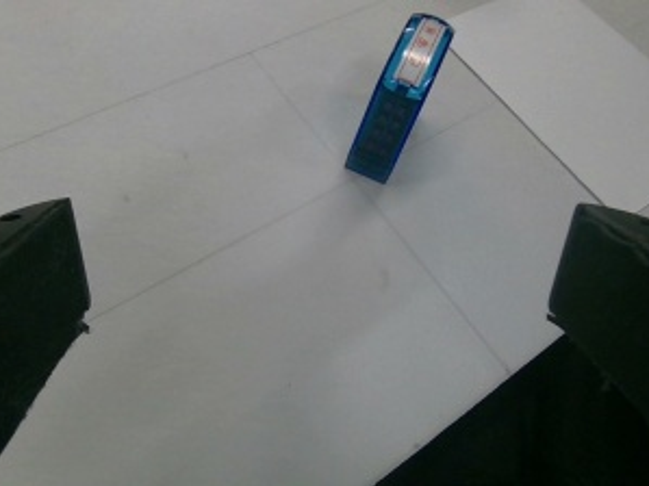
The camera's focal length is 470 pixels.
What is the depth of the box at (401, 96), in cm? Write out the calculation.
Actual size ≈ 1.9 cm
Edges: (375, 85), (421, 106)
Apparent size = √((421 - 375)² + (106 - 85)²) = 51 px
Depth = focal length × actual size / apparent size = 470 × 1.9 / 51 = 17.5 cm
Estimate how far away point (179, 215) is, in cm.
20.1
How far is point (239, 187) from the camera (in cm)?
21.0
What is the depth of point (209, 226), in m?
0.200
